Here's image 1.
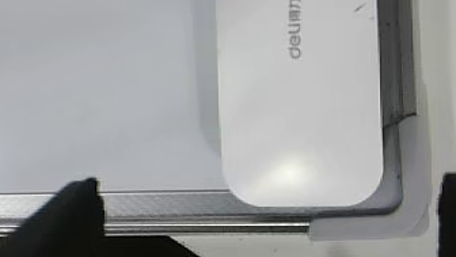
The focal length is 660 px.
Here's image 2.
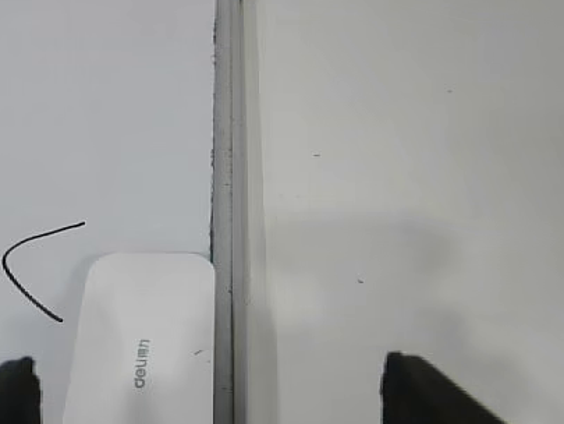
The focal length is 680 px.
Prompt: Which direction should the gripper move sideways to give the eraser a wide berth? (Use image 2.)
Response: Right.

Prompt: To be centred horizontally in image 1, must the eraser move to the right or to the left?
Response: Left.

